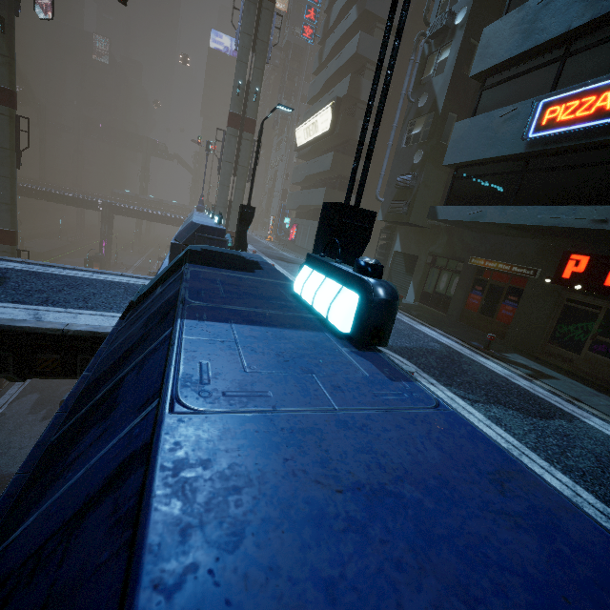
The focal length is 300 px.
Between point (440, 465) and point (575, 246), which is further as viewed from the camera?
point (575, 246)

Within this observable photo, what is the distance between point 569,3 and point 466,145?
3.80 meters

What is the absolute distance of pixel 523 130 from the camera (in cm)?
866

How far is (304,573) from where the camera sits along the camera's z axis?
579 mm

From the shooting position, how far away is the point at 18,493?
1.31m

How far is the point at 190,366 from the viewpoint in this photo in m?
1.22

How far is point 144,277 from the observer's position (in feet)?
32.6

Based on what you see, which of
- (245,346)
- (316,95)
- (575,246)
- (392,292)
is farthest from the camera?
(316,95)

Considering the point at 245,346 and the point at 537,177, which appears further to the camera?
the point at 537,177

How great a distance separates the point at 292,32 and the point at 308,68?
5.61 meters

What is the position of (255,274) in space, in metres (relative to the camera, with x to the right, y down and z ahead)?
(-0.57, -0.36, 3.57)

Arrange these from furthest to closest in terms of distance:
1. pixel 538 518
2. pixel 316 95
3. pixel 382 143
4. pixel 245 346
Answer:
pixel 316 95, pixel 382 143, pixel 245 346, pixel 538 518

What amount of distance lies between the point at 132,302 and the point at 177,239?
25.7 feet

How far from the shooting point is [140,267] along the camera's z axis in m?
63.2

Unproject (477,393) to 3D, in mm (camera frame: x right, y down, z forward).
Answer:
(3794, 1944, 6727)

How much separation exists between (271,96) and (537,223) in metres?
68.7

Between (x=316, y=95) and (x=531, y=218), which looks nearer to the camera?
(x=531, y=218)

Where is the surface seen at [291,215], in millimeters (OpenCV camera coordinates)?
(-2462, -15879, 54344)

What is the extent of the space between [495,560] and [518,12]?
14376 millimetres

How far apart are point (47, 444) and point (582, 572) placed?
218 cm

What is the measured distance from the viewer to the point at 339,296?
2.04 meters

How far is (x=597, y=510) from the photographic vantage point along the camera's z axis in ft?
12.8

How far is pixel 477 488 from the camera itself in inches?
35.6
